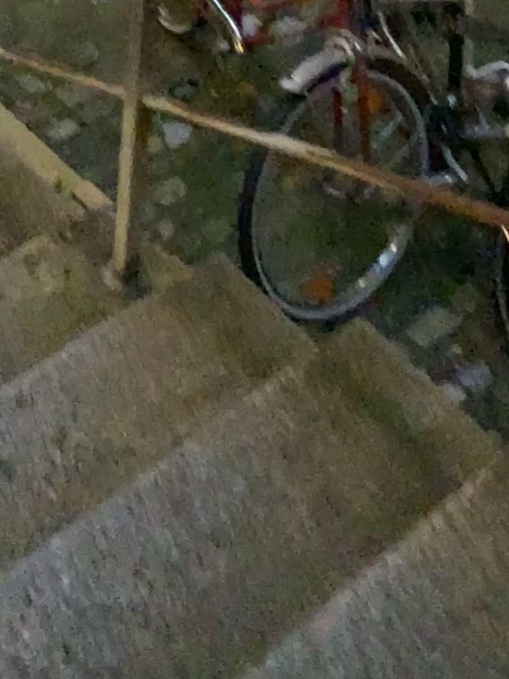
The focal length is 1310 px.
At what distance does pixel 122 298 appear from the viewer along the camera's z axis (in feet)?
7.44

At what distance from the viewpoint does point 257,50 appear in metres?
3.64

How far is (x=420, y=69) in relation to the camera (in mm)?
3288

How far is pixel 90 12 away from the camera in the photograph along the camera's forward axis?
3.85m

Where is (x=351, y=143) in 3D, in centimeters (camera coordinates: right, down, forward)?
(23, -47, 310)

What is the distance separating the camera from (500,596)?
1.52 meters

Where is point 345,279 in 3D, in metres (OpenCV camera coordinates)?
(0.22, -0.14, 3.16)

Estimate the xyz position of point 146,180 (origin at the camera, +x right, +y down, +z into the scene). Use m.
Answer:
(-0.26, -0.39, 3.19)

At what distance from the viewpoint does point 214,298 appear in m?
2.19

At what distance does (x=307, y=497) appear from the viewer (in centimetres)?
175

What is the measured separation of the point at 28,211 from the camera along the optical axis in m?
2.62

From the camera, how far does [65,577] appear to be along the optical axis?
1668mm
